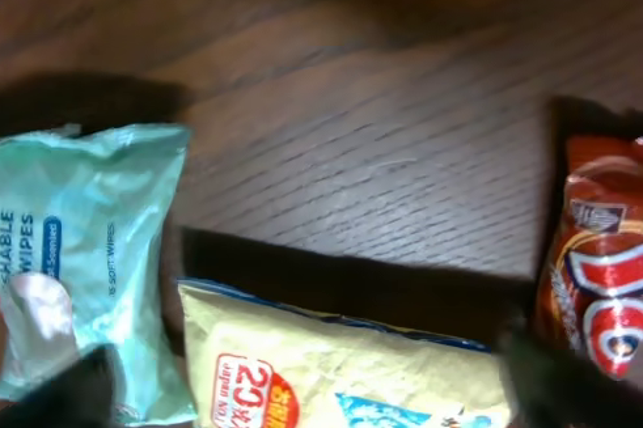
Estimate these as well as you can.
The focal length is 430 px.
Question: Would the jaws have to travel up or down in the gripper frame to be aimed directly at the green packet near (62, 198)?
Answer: up

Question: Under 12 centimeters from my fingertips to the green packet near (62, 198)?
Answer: yes

